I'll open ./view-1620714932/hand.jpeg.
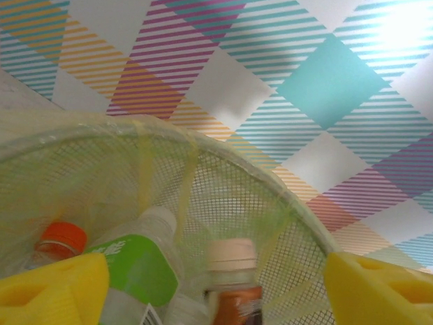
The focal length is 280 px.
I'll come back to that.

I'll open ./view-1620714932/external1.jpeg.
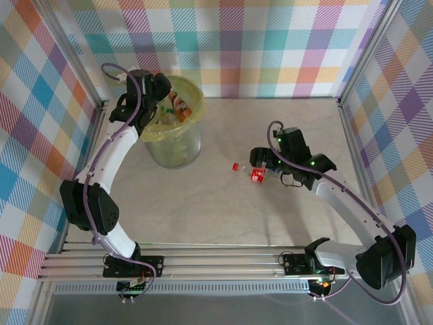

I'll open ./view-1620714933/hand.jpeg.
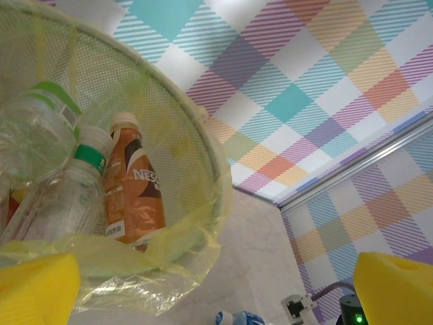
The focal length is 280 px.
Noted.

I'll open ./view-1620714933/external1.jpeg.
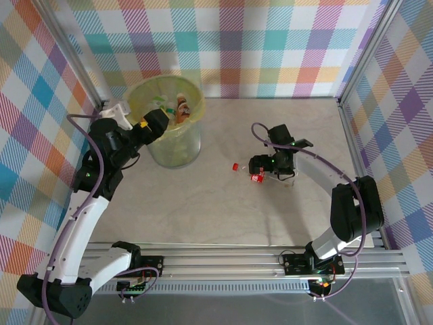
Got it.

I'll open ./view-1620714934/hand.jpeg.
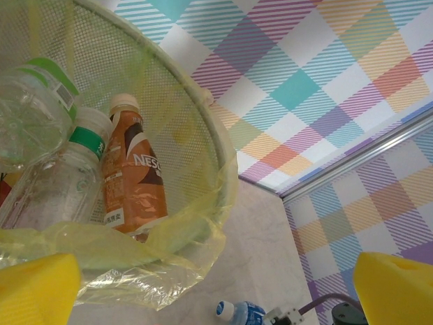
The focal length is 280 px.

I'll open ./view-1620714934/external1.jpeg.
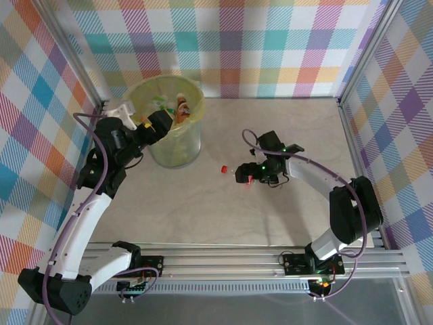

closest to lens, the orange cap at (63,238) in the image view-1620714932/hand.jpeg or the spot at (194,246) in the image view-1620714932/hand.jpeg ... orange cap at (63,238) in the image view-1620714932/hand.jpeg
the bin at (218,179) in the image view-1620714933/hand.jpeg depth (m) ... 0.287
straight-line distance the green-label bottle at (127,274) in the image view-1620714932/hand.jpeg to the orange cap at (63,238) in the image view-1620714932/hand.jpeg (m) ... 0.084
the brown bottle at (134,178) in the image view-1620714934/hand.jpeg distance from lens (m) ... 0.244
